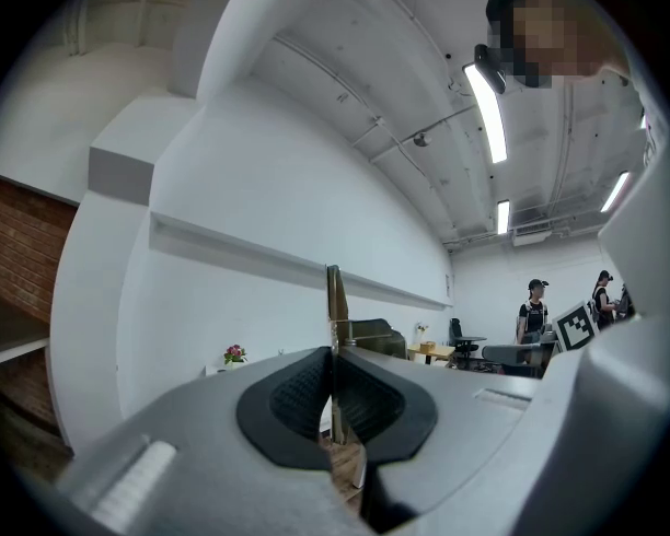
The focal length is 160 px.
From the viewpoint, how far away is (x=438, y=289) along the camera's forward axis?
3.072 m

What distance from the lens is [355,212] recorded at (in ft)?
5.073

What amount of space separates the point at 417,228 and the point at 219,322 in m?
3.059

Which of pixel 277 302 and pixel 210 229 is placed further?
pixel 277 302

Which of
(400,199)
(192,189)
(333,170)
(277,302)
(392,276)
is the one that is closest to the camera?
(192,189)

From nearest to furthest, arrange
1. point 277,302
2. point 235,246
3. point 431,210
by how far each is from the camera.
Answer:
1. point 235,246
2. point 277,302
3. point 431,210

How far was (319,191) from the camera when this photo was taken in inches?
49.99

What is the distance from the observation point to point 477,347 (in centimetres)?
289.5

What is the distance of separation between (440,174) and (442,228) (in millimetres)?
1561

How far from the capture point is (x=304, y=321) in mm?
1195

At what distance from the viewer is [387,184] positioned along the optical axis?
219.5 centimetres

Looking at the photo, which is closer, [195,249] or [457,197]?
[195,249]

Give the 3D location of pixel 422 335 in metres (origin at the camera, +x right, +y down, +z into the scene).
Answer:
(1.371, 1.059, 2.329)

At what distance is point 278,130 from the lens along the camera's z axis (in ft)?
3.552

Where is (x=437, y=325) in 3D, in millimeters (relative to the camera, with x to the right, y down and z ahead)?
(2210, 1238, 3143)

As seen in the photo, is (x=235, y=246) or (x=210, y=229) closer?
(x=210, y=229)

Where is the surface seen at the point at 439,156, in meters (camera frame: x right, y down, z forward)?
(1.501, -1.589, 1.878)

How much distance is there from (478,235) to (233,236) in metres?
4.992

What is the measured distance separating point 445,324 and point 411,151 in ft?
12.490

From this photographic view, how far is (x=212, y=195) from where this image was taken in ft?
2.410

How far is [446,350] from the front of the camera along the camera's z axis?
6.131 ft

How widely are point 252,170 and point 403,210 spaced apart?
7.272 ft

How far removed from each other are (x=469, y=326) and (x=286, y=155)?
5306 mm
